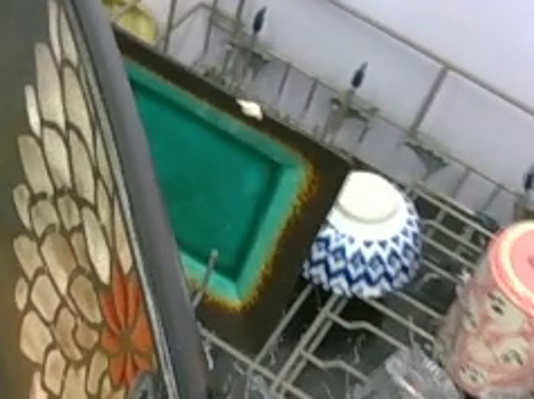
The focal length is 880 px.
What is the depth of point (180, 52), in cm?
85.1
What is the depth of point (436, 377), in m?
0.587
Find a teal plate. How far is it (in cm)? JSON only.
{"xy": [245, 184], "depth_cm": 56.9}
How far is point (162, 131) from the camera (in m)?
0.576
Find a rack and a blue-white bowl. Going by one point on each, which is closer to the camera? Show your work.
Rack: pixel (290, 50), depth ≈ 78.0 cm
Blue-white bowl: pixel (366, 252), depth ≈ 67.6 cm
Compare the depths: 67.6 < 78.0
Closer: blue-white bowl
